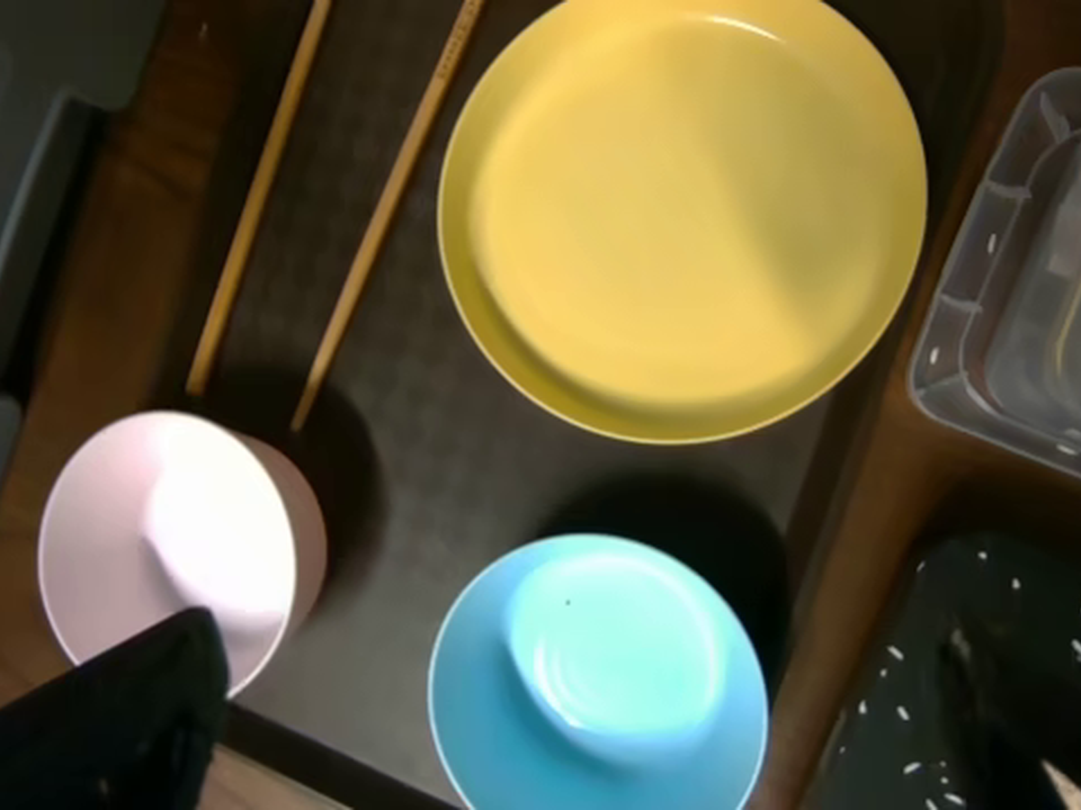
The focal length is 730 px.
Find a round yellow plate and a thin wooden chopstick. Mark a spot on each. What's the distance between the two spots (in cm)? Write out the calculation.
Round yellow plate: at (683, 183), depth ≈ 29.8 cm
Thin wooden chopstick: at (323, 358), depth ≈ 32.7 cm
Offset in the image plane ≈ 17.2 cm
Depth offset = 32.7 - 29.8 = 2.9 cm
Straight-line distance = sqrt(offset in the image plane^2 + depth offset^2) = sqrt(17.2^2 + 2.9^2) = 17.4 cm
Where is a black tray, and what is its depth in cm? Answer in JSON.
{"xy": [451, 473], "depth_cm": 31.6}
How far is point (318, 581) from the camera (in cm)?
30.9
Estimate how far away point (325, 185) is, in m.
0.331
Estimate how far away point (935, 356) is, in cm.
27.4
